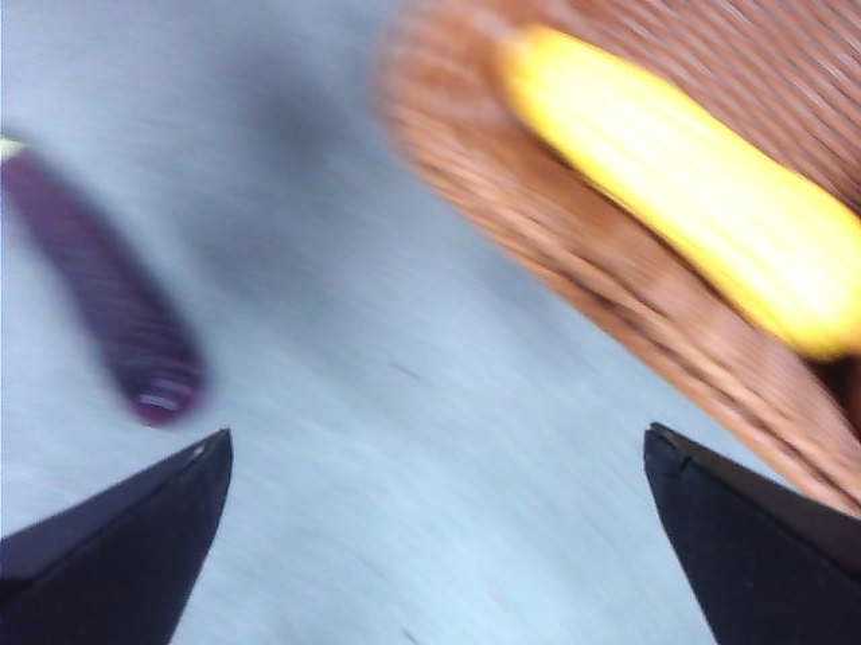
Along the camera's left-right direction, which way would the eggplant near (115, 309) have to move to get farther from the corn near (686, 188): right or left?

left

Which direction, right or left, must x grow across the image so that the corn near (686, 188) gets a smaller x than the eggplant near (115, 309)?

left

